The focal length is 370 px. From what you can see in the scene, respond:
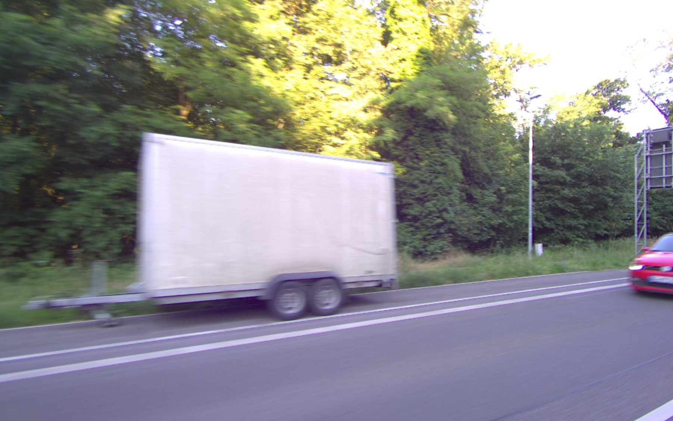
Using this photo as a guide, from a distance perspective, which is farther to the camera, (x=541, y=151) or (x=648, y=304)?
(x=541, y=151)

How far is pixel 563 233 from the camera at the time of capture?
79.3ft

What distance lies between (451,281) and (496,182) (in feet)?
38.6

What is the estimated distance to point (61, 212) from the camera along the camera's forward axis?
10323 mm

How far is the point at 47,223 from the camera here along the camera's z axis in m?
11.1

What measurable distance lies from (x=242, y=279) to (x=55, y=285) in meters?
6.54

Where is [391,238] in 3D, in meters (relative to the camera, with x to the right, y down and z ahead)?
(1.16, 0.57, 7.68)

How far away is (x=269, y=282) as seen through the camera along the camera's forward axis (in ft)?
19.7

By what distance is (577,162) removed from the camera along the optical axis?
2271 cm

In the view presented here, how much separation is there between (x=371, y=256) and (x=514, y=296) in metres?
3.40

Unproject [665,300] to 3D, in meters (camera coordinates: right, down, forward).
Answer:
(6.72, 1.77, 7.43)

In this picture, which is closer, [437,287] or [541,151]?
[437,287]

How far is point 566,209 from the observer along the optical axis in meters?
25.0

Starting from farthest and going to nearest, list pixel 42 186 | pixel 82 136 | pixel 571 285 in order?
pixel 42 186
pixel 82 136
pixel 571 285

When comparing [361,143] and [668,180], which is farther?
[668,180]

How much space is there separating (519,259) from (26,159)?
51.5 feet

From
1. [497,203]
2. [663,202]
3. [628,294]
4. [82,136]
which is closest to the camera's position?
[628,294]

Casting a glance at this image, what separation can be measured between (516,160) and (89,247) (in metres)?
23.1

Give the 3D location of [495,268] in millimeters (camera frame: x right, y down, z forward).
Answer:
(5522, 1931, 12651)

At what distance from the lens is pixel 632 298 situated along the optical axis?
7.68 meters

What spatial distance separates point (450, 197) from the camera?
55.7 feet

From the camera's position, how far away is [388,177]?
7647 millimetres

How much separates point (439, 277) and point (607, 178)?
19.3 meters
